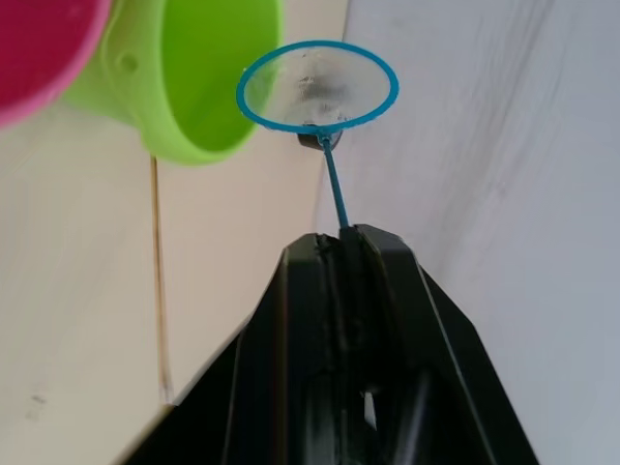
The distance between the lens and pixel 483,147 is 22.3 in.
The distance between the lens and pixel 300,129 is 7.3 in.
The distance between the lens and pixel 535,19 is 19.2 in.
